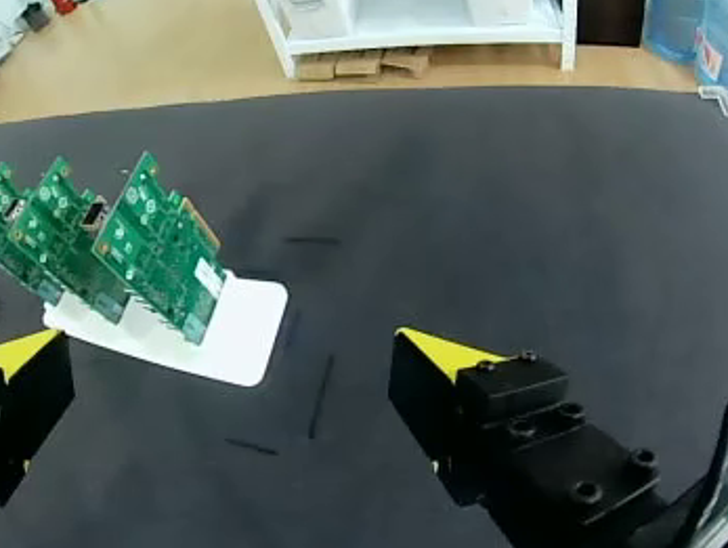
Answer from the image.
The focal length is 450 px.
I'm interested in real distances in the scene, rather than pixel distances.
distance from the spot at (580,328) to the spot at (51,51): 387 cm
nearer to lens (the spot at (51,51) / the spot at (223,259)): the spot at (223,259)
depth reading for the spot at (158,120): 46 cm
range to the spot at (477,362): 9 cm
